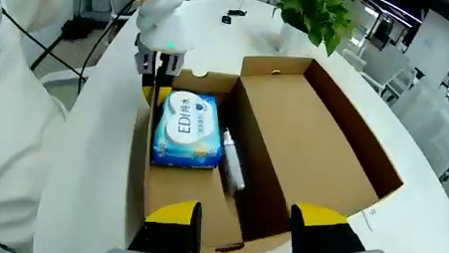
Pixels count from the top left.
Input: If you read the photo like a line of Hebrew text, does the green plant come after or before the middle?
Output: before
Input: If a claw at its widest opening fit the green plant with no room to spare, could it pick up the blue soft tissue pack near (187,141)?
Output: yes
Input: If a second camera were placed far out along the first camera's view direction, facing back at it, which object would it see as closer, the green plant or the blue soft tissue pack?
Output: the green plant
Input: If a push sent the blue soft tissue pack sliding toward the green plant, which direction would it head from the camera's viewpoint, left or right?
Output: right
Input: Would a computed width ratio of the blue soft tissue pack over the green plant below one be a mistake?
Output: no
